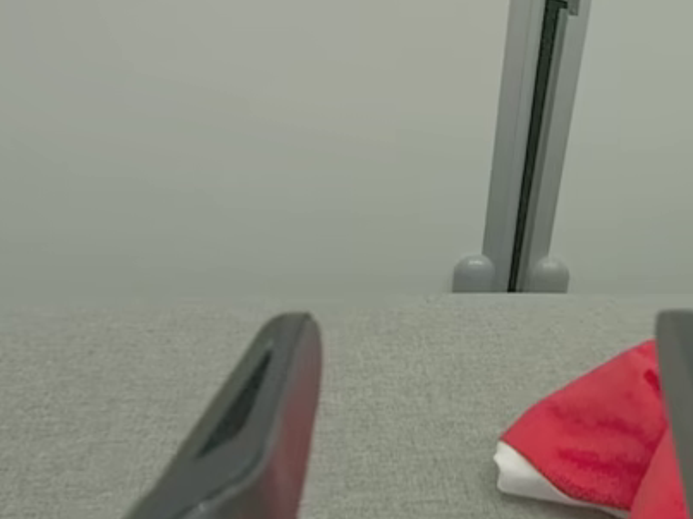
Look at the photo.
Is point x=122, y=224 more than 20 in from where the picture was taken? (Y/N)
Y
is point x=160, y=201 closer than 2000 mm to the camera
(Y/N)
Y
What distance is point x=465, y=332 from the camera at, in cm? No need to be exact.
approx. 42 cm
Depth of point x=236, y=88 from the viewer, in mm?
approx. 716 mm
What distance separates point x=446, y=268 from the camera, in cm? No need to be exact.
approx. 80 cm
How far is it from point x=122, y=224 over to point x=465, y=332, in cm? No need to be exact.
approx. 43 cm
